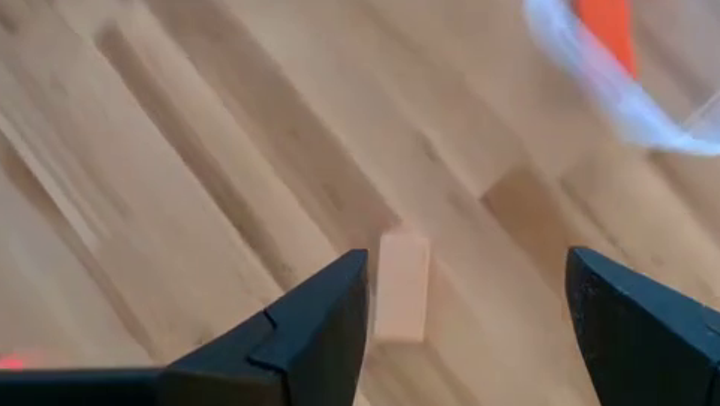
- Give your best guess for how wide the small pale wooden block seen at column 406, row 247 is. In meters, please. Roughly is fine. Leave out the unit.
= 0.03
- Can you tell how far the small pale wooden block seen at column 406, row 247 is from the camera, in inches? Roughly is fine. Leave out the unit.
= 12
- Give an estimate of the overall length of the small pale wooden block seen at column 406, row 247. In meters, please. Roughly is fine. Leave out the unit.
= 0.07
